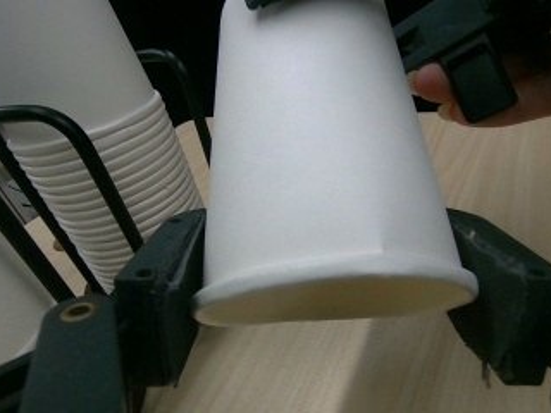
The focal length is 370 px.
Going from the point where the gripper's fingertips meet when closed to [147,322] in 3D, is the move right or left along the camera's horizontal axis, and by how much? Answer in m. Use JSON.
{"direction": "left", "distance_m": 0.038}

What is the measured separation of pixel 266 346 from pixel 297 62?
146mm

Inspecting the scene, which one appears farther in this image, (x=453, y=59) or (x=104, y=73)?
(x=104, y=73)

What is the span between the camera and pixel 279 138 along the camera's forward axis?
0.237 feet

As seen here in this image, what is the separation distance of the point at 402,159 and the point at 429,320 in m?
0.131

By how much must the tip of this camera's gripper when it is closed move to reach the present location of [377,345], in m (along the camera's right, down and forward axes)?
(0.033, 0.058, 0.059)

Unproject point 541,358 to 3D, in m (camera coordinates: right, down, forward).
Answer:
(0.049, 0.028, 0.066)

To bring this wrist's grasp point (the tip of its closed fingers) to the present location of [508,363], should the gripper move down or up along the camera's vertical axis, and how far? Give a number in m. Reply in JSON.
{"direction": "down", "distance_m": 0.023}

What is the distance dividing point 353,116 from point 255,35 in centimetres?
3.4

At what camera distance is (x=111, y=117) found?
16.8cm

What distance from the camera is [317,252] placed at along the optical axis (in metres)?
0.060

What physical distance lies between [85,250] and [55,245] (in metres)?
0.151

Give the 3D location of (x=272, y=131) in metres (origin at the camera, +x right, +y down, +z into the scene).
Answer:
(0.000, -0.015, 0.073)

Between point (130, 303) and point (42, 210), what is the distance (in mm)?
162

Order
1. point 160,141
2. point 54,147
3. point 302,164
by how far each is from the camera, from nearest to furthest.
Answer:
point 302,164 → point 54,147 → point 160,141

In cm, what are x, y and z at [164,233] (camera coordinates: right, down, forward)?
(-2.5, 0.6, 8.5)

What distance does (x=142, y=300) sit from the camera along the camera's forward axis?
6.7 cm

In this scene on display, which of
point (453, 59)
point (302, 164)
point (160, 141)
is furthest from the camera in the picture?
point (160, 141)

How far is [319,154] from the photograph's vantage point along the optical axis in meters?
0.068

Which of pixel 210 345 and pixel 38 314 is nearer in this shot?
pixel 38 314

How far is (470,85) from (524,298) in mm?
109

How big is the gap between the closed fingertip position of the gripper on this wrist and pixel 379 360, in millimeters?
87

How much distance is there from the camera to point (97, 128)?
0.545ft

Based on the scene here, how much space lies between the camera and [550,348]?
0.209 ft

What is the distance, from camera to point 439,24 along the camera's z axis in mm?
138

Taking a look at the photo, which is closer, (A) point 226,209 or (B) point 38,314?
(A) point 226,209

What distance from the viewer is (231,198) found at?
0.074 meters
